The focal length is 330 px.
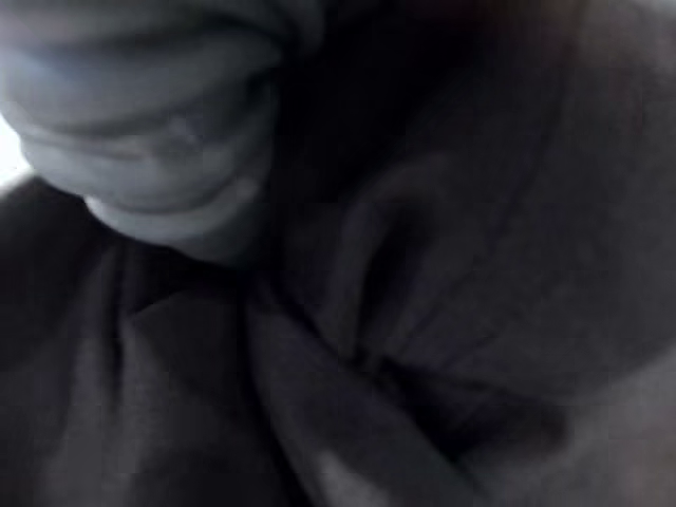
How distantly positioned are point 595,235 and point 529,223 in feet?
0.051

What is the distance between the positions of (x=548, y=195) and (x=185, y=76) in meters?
0.066

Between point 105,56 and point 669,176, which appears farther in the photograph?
point 669,176

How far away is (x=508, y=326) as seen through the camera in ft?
0.213

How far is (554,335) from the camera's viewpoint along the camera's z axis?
0.066 metres

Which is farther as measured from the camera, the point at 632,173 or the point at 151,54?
the point at 632,173

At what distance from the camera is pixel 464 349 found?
0.213 ft

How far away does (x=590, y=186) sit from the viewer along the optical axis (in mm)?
66

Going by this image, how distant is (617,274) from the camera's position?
0.230 ft

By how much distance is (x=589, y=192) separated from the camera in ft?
0.216

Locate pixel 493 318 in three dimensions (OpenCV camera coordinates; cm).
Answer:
(3.3, 1.0, 6.5)

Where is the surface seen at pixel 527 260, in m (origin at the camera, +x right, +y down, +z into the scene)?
(0.040, -0.002, 0.065)

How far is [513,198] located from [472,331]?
2.7cm

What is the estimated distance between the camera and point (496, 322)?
65 millimetres

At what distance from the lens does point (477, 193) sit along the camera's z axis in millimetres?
64

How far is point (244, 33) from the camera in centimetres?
4.8

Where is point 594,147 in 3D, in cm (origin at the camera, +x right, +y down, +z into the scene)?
(5.4, -2.4, 6.6)

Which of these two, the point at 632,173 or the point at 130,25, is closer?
the point at 130,25

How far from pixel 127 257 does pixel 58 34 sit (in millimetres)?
45
